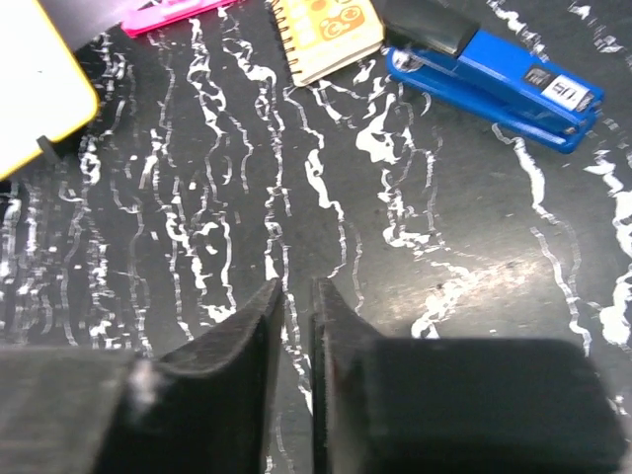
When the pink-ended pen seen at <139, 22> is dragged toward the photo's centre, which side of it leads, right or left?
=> right
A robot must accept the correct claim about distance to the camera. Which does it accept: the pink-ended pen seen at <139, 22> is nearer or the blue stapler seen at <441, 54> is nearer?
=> the blue stapler is nearer
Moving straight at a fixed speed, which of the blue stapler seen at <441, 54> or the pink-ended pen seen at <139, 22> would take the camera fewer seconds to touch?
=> the blue stapler
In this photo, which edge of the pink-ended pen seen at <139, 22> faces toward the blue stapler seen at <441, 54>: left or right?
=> right
